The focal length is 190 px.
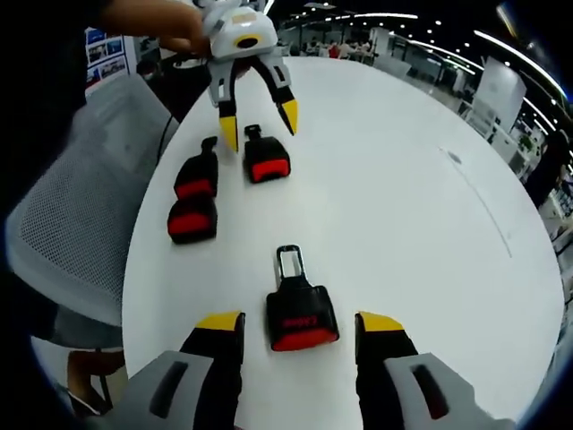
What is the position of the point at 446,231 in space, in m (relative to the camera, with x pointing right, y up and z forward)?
(0.215, -0.013, 0.202)

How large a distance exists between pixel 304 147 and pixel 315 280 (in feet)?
0.679

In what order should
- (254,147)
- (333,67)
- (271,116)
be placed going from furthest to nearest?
(333,67) → (271,116) → (254,147)

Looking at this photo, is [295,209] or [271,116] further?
[271,116]

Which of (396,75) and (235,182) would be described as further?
(396,75)

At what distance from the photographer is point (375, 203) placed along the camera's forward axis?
0.732ft

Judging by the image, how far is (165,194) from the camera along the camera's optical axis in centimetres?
22.9

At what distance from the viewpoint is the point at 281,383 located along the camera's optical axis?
0.117 metres

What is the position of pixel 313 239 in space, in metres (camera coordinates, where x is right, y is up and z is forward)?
(0.022, -0.018, 0.194)

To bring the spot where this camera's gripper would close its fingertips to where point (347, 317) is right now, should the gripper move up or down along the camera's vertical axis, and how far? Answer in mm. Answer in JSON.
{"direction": "down", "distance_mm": 24}

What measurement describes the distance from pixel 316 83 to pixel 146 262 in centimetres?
68.3

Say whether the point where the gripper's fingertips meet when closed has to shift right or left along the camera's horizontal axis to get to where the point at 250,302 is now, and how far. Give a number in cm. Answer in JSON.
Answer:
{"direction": "left", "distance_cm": 4.2}

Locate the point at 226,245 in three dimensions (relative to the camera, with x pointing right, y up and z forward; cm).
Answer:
(-6.8, -2.4, 18.8)

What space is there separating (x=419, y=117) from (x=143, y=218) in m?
0.718

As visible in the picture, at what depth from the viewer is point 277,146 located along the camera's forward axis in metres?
0.229

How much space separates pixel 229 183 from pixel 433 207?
0.293 metres

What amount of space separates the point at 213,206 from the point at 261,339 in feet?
0.468

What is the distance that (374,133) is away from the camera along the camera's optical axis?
0.325 m

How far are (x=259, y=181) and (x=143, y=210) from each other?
0.176 m

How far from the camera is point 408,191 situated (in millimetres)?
239

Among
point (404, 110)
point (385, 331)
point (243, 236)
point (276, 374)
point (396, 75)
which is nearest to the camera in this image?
point (385, 331)

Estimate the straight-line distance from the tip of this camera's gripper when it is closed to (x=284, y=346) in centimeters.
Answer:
3.1

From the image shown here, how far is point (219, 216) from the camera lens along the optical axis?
8.20 inches

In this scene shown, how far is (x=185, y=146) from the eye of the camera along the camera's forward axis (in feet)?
0.979

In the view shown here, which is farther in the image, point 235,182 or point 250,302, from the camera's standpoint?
point 235,182

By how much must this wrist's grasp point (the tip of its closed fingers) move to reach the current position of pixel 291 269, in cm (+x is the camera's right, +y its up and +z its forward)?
(-0.5, 1.9, 4.6)

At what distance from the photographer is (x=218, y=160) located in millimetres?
266
